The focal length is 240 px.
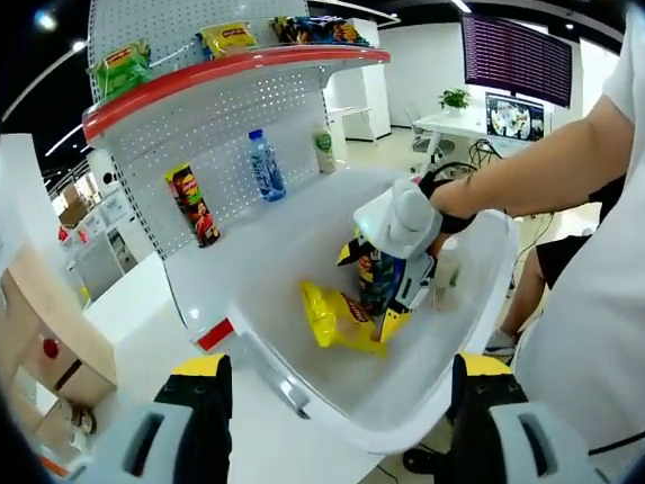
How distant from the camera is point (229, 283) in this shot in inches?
16.86

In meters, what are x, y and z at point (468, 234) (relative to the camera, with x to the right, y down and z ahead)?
(0.278, -0.015, 0.392)

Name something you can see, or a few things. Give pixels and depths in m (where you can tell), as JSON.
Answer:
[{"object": "red-and-green chip can", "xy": [194, 205], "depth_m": 0.486}, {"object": "white shopping basket", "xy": [310, 403], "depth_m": 0.176}, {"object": "dark can", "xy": [373, 276], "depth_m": 0.413}, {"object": "water bottle", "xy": [267, 164]}, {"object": "small white bottle", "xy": [324, 148], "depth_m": 0.710}, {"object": "pale bottle", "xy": [447, 276], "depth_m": 0.389}]

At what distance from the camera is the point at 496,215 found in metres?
0.328

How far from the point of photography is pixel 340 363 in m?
0.420

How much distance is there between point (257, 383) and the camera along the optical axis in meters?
0.415

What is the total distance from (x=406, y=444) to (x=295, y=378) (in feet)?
0.393

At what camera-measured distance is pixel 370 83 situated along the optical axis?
3571mm

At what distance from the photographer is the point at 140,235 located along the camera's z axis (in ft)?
6.342

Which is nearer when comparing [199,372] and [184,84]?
[199,372]

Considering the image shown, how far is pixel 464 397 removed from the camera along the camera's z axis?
0.062m

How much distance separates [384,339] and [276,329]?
17.3 cm

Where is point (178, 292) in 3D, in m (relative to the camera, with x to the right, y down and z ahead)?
(-0.310, 0.105, 0.433)

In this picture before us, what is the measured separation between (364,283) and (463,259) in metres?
0.209

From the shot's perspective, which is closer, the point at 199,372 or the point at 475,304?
the point at 199,372

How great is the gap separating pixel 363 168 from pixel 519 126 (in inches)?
34.03

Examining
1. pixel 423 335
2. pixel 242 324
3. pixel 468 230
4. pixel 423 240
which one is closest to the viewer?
pixel 423 240

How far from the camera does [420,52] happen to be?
3.240 meters
